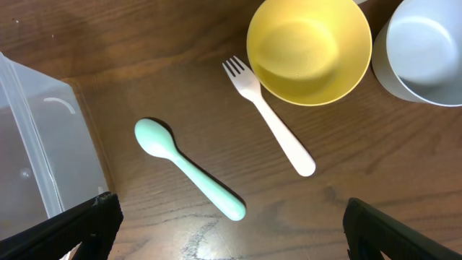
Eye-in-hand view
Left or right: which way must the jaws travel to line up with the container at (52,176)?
Left

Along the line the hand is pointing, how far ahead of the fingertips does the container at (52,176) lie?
7.2 cm

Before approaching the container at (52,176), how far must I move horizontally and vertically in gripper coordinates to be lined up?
Left 13.4 cm / down 3.5 cm

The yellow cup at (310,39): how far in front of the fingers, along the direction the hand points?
21.3 cm

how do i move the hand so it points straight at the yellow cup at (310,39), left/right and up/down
Right 9.2 cm / up 5.4 cm

